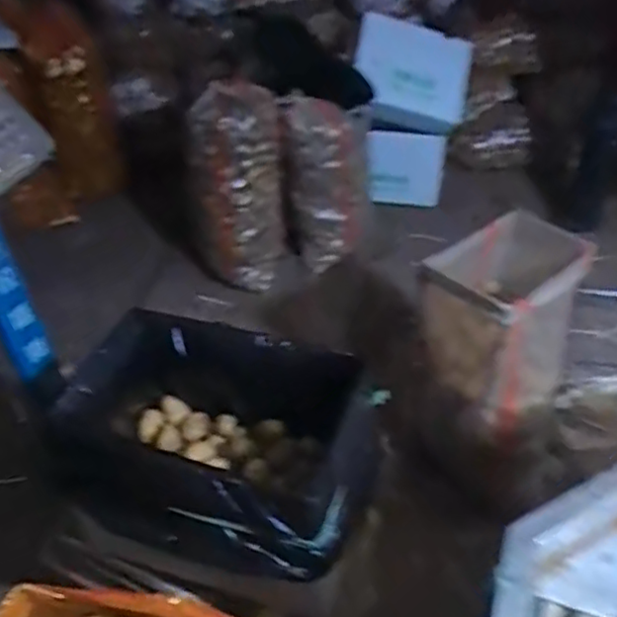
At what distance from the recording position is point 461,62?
7.333 ft

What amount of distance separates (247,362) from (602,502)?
589 mm

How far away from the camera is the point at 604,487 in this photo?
0.626m

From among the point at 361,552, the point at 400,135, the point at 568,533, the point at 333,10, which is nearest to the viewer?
the point at 568,533

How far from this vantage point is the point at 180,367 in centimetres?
103.1

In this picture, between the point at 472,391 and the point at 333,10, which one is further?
the point at 333,10

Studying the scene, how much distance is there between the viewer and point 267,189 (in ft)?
6.601

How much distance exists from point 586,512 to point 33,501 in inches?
51.17

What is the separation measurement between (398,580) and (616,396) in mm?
886

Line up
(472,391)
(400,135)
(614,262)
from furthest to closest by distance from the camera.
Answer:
(400,135) > (614,262) > (472,391)

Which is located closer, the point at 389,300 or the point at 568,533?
the point at 568,533

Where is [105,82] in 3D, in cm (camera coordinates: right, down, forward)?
(-79.0, -87.9, 257.0)

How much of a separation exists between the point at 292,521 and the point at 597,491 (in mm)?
337

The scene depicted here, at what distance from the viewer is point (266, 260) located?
2066 millimetres

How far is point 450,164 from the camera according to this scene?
2.513 metres

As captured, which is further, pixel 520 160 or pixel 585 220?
pixel 520 160

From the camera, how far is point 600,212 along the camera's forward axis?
2.041 m

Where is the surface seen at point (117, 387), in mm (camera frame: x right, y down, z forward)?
(-261, 107, 900)

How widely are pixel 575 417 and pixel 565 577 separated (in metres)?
1.272

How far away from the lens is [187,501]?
2.659ft

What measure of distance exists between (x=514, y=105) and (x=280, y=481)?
1986mm

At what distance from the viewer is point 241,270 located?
6.536 feet

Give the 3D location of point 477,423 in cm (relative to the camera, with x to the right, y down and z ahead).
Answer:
(31.8, 21.7, 124.8)
